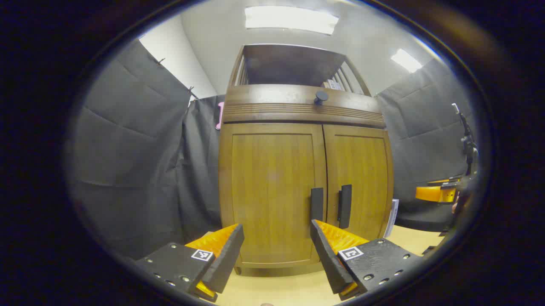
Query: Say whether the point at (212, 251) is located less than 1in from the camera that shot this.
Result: Nope.
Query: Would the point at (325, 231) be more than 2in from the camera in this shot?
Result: Yep.
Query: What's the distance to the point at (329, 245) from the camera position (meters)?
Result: 0.070m.
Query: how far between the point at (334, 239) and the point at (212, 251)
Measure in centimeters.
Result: 9.3cm.
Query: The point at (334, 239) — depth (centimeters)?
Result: 7.8cm.
